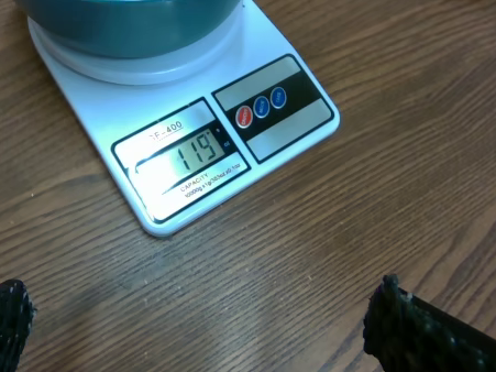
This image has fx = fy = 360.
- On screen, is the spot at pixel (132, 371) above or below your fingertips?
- Below
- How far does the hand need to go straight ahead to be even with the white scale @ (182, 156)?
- Approximately 13 cm
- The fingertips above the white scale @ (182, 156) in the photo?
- No
